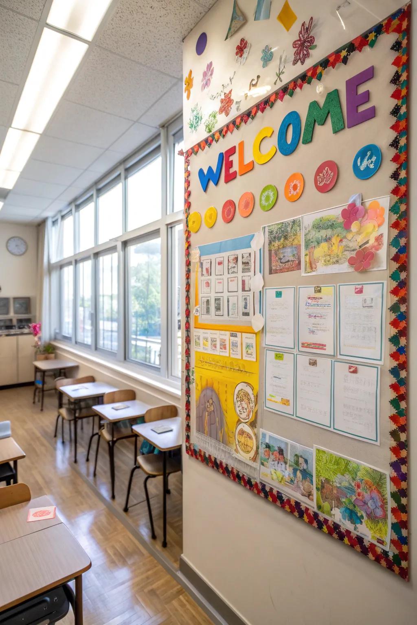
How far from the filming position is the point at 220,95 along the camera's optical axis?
1.84 meters

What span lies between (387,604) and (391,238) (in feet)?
3.87

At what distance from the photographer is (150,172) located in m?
4.06

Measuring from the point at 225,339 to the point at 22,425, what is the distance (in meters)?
4.31

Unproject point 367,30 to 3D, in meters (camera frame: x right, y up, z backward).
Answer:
(0.52, 0.93, -1.17)

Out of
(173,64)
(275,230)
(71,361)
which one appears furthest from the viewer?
(71,361)

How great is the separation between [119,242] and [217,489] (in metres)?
3.44

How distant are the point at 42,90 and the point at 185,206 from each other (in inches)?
69.8

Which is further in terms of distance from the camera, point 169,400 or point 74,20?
point 169,400

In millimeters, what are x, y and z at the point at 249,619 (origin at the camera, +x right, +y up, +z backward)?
(193, -1460, -1686)

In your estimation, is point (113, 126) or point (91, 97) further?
point (113, 126)

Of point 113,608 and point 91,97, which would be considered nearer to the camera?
point 113,608

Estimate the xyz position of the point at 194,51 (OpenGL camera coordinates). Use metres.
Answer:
(-0.09, 1.55, -2.11)

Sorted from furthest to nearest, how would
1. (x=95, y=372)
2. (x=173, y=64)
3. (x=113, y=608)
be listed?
(x=95, y=372) → (x=173, y=64) → (x=113, y=608)

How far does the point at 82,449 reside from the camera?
4078 millimetres

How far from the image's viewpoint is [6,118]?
10.6 feet

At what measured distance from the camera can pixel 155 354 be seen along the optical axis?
4062 millimetres

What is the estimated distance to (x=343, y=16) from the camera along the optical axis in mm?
1238

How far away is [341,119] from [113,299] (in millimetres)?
4186

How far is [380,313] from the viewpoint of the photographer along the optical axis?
45.3 inches

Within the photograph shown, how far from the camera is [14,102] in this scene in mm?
2969

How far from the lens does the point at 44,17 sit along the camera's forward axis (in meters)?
2.05

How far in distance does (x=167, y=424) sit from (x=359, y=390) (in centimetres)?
199
